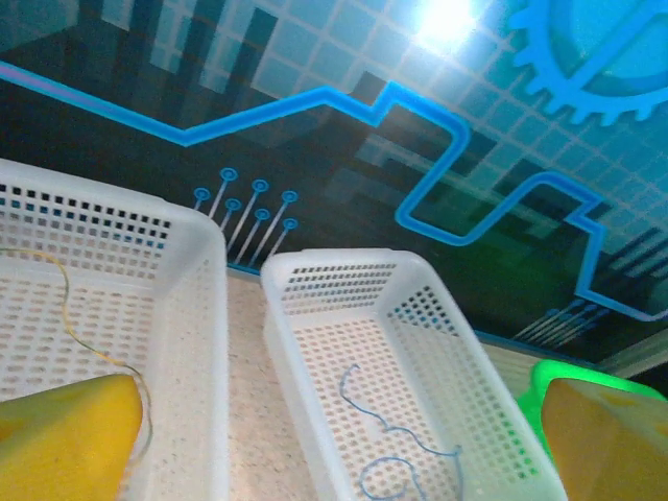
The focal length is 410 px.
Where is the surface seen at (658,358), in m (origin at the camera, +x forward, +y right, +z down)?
(0.790, 0.637, 0.213)

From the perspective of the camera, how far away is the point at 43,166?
0.42 meters

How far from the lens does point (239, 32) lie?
1.126 feet

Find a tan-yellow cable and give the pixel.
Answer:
(66, 303)

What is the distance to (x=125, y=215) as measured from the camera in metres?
0.39

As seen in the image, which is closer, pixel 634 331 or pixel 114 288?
pixel 114 288

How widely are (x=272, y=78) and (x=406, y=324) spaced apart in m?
0.36

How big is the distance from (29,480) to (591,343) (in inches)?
37.06

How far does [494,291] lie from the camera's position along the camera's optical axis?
0.65 meters

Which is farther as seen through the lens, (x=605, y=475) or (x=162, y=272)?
(x=162, y=272)

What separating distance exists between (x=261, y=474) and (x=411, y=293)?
11.70 inches

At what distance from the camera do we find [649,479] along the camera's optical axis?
0.208 feet

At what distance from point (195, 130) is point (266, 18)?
13.0 cm

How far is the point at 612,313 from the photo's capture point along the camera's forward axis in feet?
2.38

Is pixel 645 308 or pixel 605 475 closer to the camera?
pixel 605 475

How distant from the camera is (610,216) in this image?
21.38 inches

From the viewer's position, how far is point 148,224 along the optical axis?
0.40 m

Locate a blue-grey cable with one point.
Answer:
(409, 431)

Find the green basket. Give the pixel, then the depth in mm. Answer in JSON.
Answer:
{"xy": [545, 373], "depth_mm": 560}

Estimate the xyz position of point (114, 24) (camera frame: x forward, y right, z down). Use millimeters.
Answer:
(330, -180, -185)
